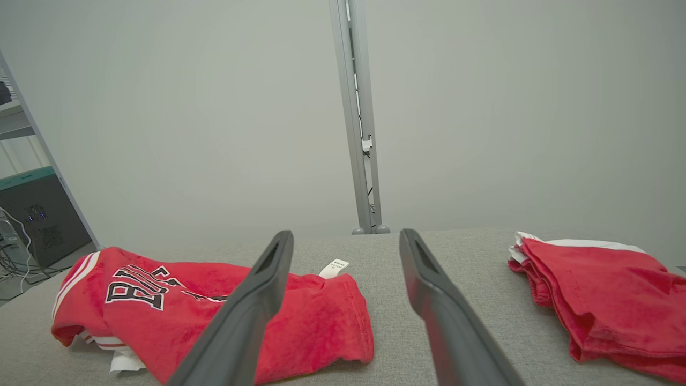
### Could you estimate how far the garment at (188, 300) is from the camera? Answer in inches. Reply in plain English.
Measured from the camera, the garment at (188, 300) is 10.6 inches away.

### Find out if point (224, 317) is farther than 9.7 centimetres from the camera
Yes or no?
no

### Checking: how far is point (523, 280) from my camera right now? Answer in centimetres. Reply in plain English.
From the viewpoint of this photo, point (523, 280) is 29.4 centimetres away.

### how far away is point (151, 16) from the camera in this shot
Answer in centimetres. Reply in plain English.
The camera is separated from point (151, 16) by 63.6 centimetres.

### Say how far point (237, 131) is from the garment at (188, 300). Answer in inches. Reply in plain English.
The distance from point (237, 131) to the garment at (188, 300) is 21.0 inches.

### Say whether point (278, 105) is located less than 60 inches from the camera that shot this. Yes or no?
yes

